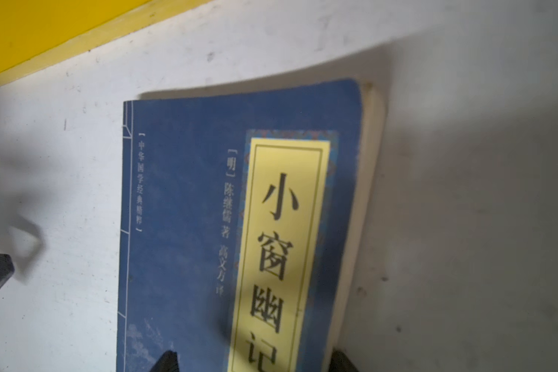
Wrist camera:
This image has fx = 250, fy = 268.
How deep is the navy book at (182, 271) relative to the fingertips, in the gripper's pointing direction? Close to 3.3 cm.
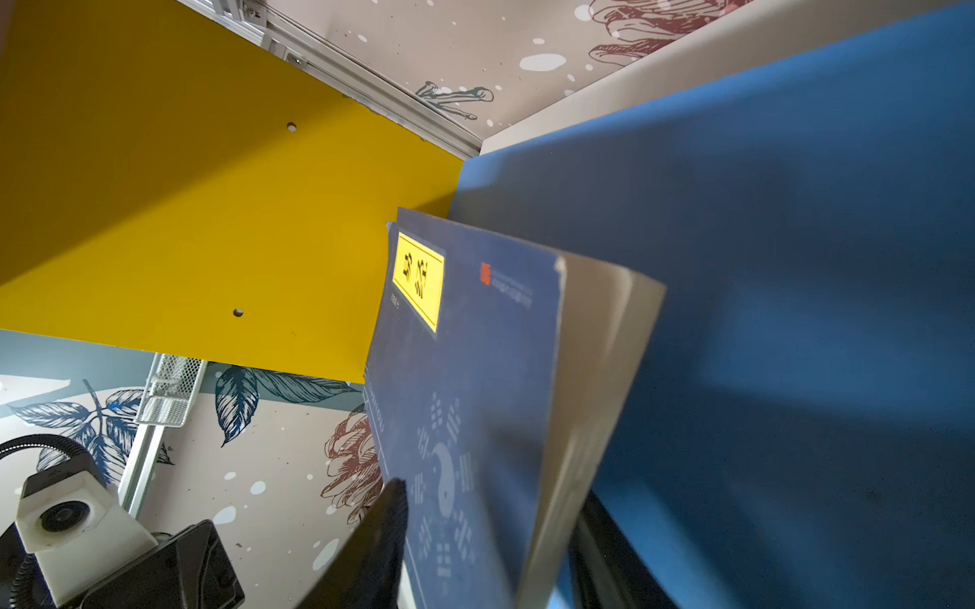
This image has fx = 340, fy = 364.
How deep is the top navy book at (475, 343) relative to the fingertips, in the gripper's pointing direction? Close to 3.5 cm.
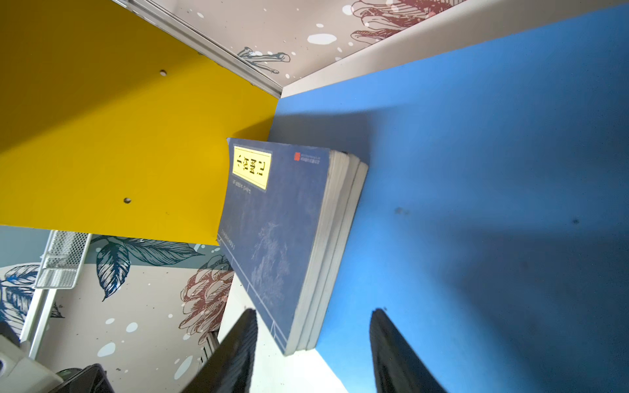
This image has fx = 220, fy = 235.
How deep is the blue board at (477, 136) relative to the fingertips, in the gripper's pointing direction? Close to 4.7 cm.
